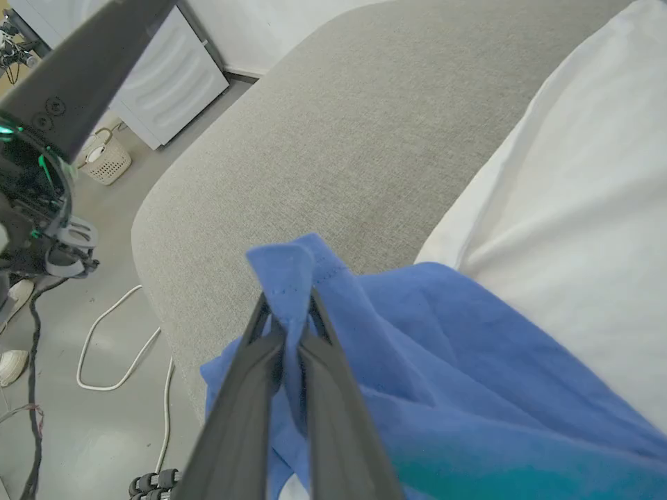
Say the depth of point 640,210. Answer in mm. A rough figure will do. Answer in JSON.
=> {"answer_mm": 160}
Estimate the true distance between point 13,119 and point 490,152. Answer in mm. A rough figure will do. Answer in JSON.
=> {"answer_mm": 223}
Looking at this photo, what's the depth of point 563,106 in mm? A rough figure will do. Answer in JSON.
=> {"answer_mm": 208}
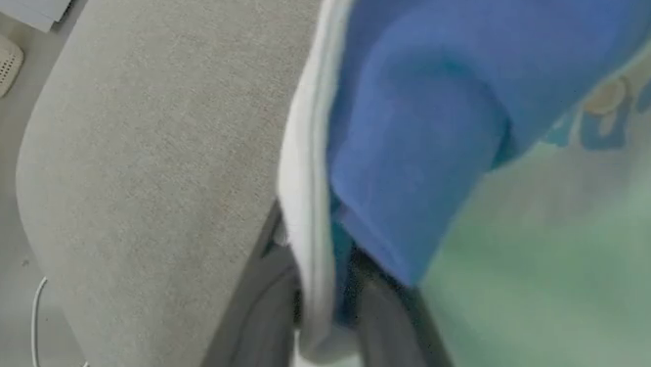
Say the depth of point 185,358. Answer in mm. A rough figure will do. Answer in JSON.
=> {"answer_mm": 256}
Estimate the true distance between point 214,136 and point 65,158. Answer in mm. A rough figure will do. Answer in JSON.
=> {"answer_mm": 183}
Looking at this photo, what's the depth of point 65,158 in mm? A rough figure will do. Answer in JSON.
=> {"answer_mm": 388}
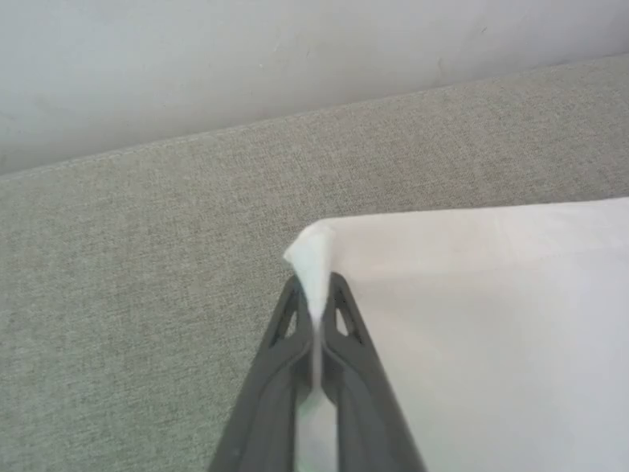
Say the depth of the pale wall at 140,45. Answer in mm. A rough figure will do. Answer in JSON.
=> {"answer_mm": 249}
Estimate the true distance between point 601,107 and point 530,0. Answer in mm. A rough figure will do. Answer in JSON.
=> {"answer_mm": 103}
Looking at this photo, what's the depth of point 91,371 in mm? A rough figure will do. Answer in JSON.
=> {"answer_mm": 141}
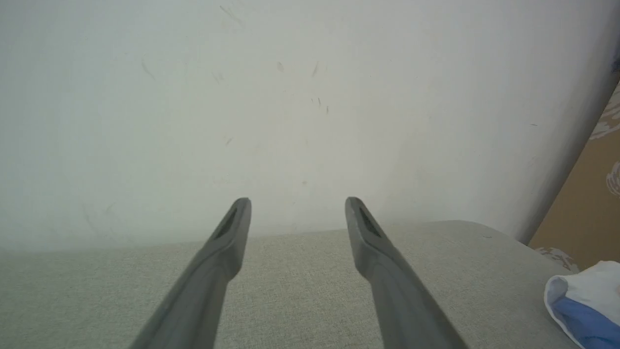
Say the depth of the cushion at 298,284. Answer in mm. A rough figure will do. Answer in JSON.
=> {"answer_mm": 284}
Estimate the true distance between the cushion at 298,284 and point 353,337. Answer in mm. A rough figure will do. Answer in JSON.
=> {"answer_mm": 81}
Looking at this photo, what's the depth of point 355,206 in mm? A rough figure will do. Answer in JSON.
=> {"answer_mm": 98}
